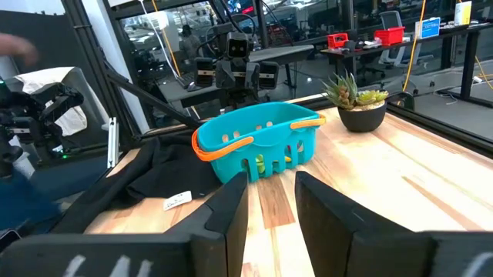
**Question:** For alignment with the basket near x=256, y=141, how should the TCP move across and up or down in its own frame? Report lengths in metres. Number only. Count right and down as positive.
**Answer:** -0.004, 0.087

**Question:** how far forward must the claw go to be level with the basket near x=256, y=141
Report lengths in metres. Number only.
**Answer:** 0.275

